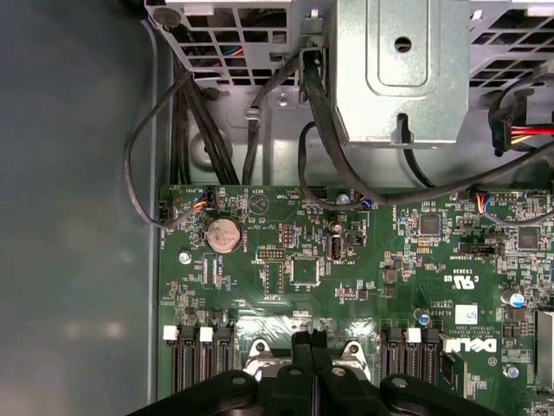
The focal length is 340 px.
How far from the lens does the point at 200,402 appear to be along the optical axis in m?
0.094

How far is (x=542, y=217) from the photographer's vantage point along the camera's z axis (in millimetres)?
193

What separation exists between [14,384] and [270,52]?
0.545 feet

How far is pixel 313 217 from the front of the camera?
8.10 inches

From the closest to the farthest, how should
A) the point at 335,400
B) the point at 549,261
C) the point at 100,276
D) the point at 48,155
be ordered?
the point at 335,400
the point at 48,155
the point at 100,276
the point at 549,261

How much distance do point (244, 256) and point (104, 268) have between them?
8.0 centimetres

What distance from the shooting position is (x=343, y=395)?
9.5cm

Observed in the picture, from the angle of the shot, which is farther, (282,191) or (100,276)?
(282,191)

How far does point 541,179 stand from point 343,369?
19.8 cm

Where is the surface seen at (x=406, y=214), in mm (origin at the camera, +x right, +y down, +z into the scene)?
(78, 0, 204)

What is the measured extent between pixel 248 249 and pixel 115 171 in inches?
3.37

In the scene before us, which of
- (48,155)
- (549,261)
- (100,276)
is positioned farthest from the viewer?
(549,261)

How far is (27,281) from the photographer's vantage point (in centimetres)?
10.5

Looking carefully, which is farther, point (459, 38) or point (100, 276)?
point (100, 276)

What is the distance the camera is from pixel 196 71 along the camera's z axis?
192 millimetres

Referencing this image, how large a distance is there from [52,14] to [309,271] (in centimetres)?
16.7

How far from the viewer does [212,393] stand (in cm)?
9.9

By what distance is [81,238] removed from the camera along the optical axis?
0.440 ft

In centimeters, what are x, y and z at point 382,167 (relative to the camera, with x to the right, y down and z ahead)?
(6.8, -3.0, 21.8)

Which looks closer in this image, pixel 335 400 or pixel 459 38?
pixel 335 400

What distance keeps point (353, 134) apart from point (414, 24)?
46 millimetres

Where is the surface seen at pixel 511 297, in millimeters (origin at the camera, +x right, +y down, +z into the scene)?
(135, 47, 194)

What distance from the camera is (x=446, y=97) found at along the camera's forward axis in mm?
123
